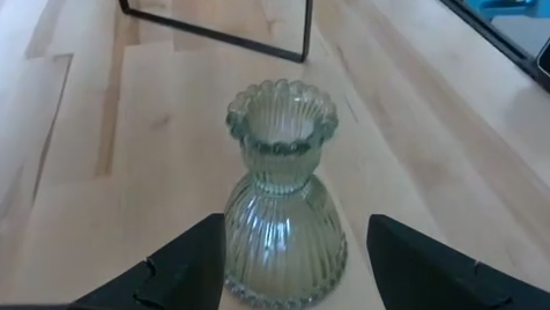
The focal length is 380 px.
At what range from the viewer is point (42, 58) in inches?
12.52

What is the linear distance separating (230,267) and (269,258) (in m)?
0.023

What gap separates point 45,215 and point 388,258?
195 millimetres

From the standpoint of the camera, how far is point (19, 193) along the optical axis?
21.6 cm

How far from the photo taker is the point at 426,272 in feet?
0.246

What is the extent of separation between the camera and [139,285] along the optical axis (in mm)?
63

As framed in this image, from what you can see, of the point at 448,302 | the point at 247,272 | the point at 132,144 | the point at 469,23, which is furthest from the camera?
the point at 469,23

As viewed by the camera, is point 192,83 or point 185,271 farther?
point 192,83

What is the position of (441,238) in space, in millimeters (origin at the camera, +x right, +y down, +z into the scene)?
(88, 44, 198)

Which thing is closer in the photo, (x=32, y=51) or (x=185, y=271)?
(x=185, y=271)

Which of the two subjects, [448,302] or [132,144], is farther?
[132,144]

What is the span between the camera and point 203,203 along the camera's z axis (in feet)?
0.703

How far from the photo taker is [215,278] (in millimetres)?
90

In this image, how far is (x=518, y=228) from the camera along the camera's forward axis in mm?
202

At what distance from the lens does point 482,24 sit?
0.353 metres

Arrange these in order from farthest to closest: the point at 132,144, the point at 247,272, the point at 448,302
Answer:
the point at 132,144 → the point at 247,272 → the point at 448,302

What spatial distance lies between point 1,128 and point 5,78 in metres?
0.067

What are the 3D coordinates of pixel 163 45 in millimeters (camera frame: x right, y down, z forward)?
(-100, -98, 334)

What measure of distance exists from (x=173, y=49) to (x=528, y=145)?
281 millimetres

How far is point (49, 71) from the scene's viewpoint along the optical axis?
0.305m

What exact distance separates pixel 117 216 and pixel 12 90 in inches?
6.52

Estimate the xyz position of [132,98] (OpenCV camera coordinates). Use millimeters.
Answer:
(-108, -42, 281)

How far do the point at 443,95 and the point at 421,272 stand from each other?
0.236 m
